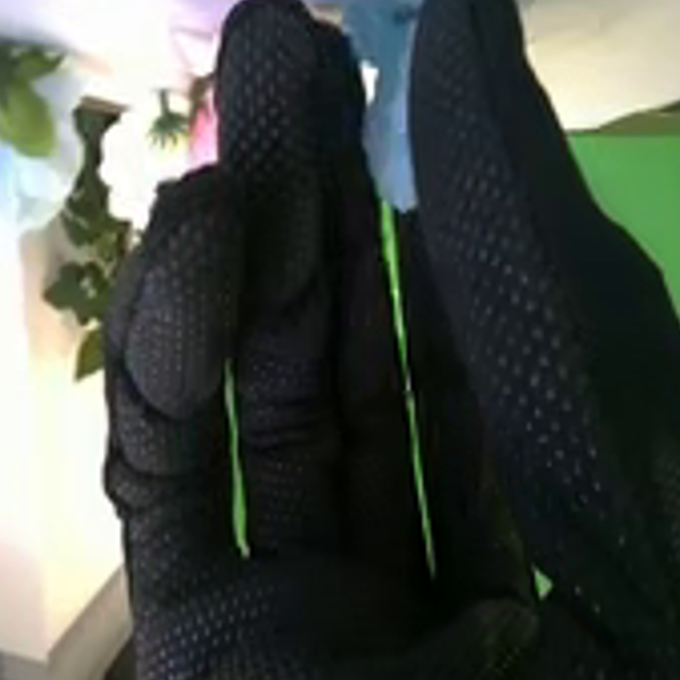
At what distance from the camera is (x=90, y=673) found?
2.95 m

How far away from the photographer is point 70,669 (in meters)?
2.83

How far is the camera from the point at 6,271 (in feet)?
8.28

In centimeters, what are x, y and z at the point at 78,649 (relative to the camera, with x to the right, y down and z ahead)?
(-165.1, 109.9, 289.6)

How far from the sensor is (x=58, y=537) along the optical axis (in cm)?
277.8

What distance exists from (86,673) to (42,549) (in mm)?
585

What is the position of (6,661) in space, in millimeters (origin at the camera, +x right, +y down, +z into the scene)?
(-2018, 1093, 2776)

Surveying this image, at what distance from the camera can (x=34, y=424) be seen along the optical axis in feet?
8.54

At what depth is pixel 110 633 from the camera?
10.234ft

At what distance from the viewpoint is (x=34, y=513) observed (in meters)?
2.66

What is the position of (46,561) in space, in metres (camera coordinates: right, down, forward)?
(-1.734, 0.734, 2.704)

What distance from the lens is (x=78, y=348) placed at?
9.442ft

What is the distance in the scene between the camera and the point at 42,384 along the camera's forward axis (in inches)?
104.29
